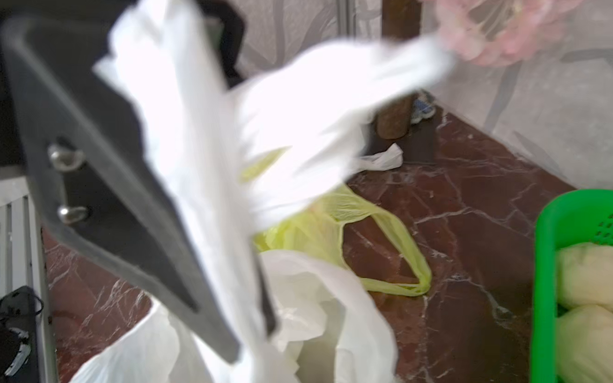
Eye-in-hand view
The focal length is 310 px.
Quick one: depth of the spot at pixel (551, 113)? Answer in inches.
I'd say 18.2 in.
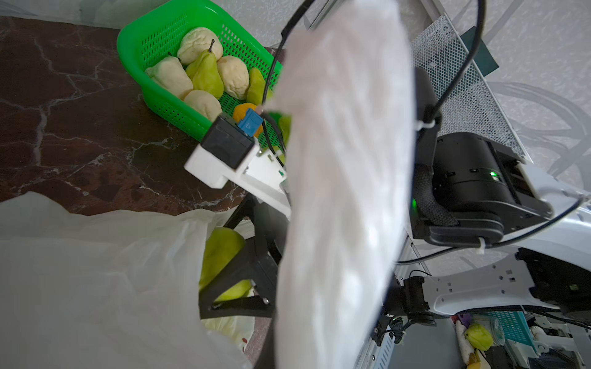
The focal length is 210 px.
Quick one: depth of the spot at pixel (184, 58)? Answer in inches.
I'd say 15.6 in.
